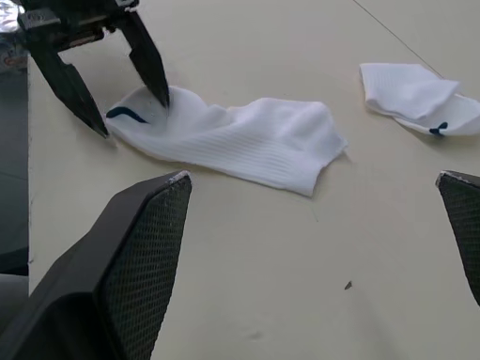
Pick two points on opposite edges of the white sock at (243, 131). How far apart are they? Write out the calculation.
True size: about 17.8 cm
Opposite edges: (121, 100), (337, 155)
Size in pixels = sqrt((337 - 121)^2 + (155 - 100)^2) = 223 px
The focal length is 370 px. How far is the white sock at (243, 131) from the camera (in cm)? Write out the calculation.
Depth = focal length * true size / size in pixels = 370 * 17.8 / 223 = 29.5 cm
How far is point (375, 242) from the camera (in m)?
0.24
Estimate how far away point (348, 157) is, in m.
0.29
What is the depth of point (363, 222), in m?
0.25
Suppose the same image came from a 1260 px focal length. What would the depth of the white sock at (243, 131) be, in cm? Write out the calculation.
Depth = focal length * true size / size in pixels = 1260 * 17.8 / 223 = 100.6 cm
